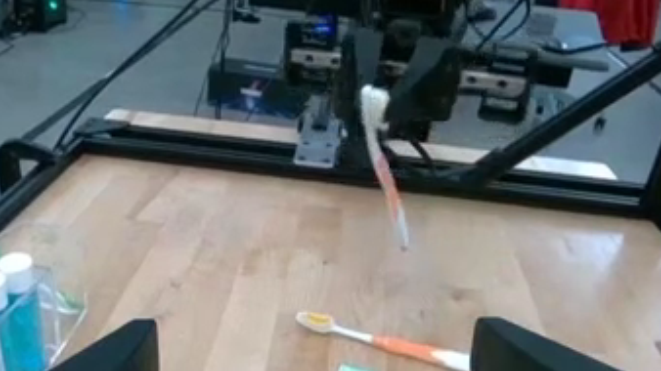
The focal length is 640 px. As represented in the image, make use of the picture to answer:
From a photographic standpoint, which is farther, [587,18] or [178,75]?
[178,75]

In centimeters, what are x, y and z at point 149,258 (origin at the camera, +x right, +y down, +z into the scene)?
(-17.6, 7.1, 59.7)

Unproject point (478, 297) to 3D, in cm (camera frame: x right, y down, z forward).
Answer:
(13.6, 10.6, 60.6)

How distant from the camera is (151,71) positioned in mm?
3797

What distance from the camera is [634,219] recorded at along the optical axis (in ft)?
2.618

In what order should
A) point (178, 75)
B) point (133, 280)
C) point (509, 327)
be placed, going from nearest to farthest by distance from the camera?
point (509, 327)
point (133, 280)
point (178, 75)

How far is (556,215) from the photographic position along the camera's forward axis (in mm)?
781

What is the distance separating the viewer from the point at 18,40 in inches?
164.43

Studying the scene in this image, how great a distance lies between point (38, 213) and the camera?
649 millimetres

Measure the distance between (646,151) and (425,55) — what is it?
3258 mm

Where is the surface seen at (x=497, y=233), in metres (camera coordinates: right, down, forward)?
(0.183, 0.055, 0.729)

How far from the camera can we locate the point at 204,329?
51.5 cm

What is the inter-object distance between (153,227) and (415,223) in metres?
0.290

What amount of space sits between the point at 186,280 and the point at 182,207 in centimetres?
14.4

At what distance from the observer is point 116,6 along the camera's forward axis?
508.8cm

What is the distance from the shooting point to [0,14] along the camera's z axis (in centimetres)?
420.6

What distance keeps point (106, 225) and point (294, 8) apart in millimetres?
843

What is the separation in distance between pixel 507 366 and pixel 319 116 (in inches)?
32.78

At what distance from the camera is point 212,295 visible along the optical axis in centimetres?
55.7

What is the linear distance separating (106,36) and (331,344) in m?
4.433

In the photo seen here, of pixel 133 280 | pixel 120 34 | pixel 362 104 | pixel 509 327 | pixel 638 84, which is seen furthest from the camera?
pixel 120 34

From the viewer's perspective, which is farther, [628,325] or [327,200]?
[327,200]

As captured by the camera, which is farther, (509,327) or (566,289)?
(566,289)
